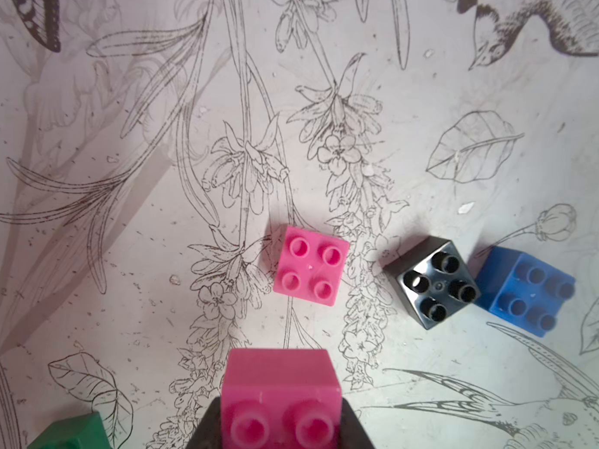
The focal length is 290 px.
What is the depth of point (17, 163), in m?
0.159
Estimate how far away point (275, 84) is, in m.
0.150
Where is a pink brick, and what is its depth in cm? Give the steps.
Position in the image: (281, 387)
Endpoints: (221, 426), (339, 426)
Apparent size = 339 − 221 = 118 px
True size ≈ 3.1 cm
Distance = focal length × true size ÷ apparent size = 290 × 3.1 ÷ 118 = 7.6 cm
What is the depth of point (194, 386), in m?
0.175
